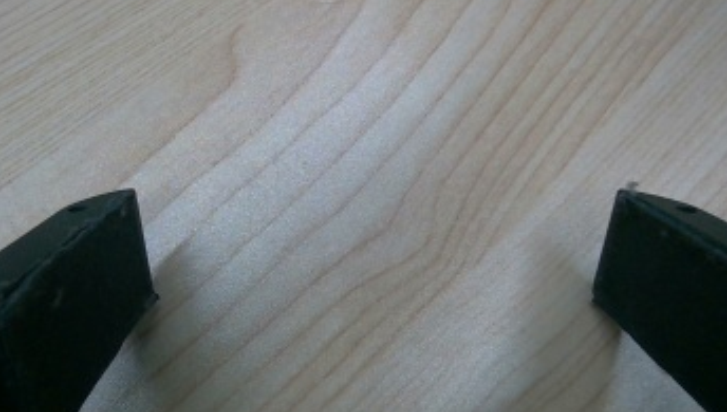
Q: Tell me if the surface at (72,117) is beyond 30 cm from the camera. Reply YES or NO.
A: NO
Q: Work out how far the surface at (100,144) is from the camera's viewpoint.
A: 12.4 cm
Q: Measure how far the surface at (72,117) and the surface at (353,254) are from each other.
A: 8.9 cm
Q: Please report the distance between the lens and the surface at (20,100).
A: 12.7 cm
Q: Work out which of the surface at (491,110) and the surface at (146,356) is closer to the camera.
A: The surface at (146,356)
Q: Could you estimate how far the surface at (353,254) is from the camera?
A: 11.7 cm
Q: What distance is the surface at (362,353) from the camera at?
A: 10.8 cm
